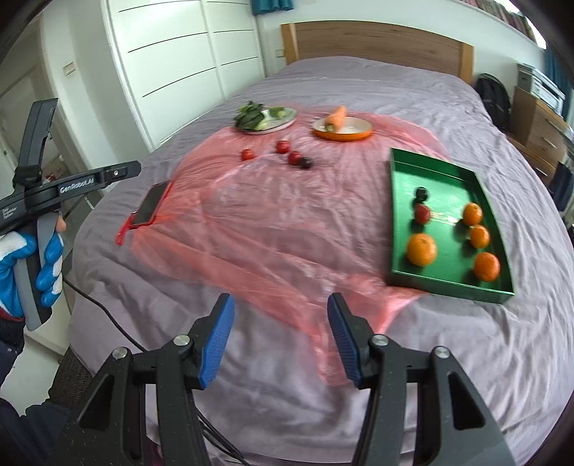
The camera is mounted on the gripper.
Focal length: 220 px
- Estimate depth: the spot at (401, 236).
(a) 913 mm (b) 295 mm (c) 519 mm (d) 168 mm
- b
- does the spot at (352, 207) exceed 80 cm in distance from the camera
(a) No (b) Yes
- a
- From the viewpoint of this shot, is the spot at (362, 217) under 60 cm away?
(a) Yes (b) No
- a
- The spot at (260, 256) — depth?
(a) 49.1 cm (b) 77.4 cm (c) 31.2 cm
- c
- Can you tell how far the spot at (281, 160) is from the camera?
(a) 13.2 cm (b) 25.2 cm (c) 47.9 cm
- c
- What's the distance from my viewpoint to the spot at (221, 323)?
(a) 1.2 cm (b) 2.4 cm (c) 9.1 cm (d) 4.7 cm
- c
